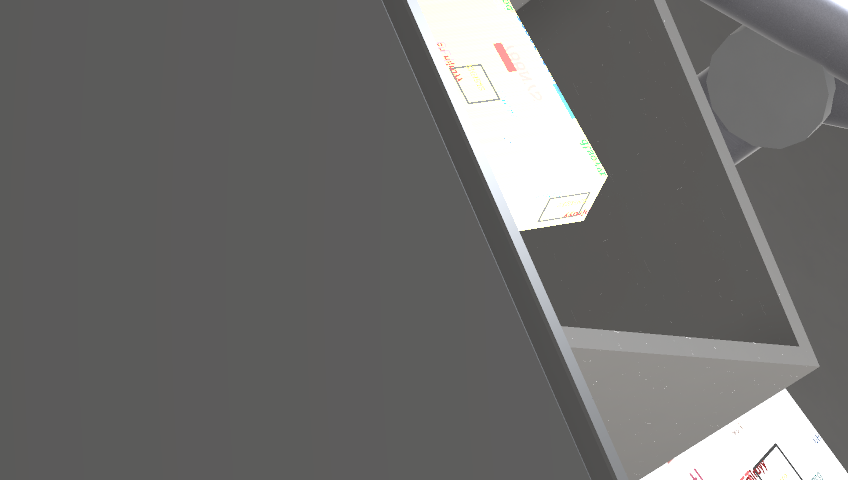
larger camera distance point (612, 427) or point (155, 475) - Point (612, 427).
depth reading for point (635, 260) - 1.7 m.
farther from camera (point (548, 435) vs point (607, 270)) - Point (607, 270).
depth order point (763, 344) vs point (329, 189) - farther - Point (763, 344).
